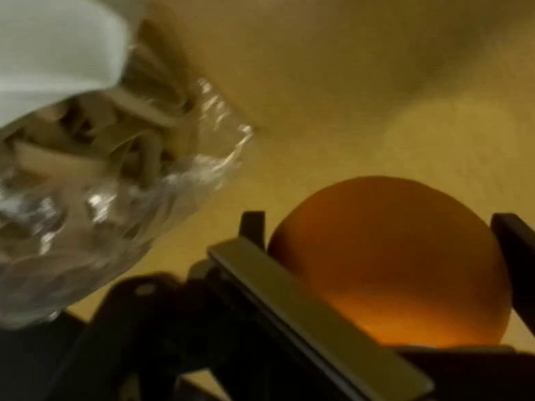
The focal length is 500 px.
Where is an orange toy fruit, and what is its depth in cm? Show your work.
Position in the image: (388, 248)
Edge pixels: (316, 193), (502, 335)
Size in the image = √((502 - 316)² + (335 - 193)²) = 234 px
Actual size ≈ 6.1 cm
Depth = focal length · actual size / size in the image = 500 · 6.1 / 234 = 13.0 cm
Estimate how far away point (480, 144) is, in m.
0.248
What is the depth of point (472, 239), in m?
0.133
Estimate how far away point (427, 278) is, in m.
0.122
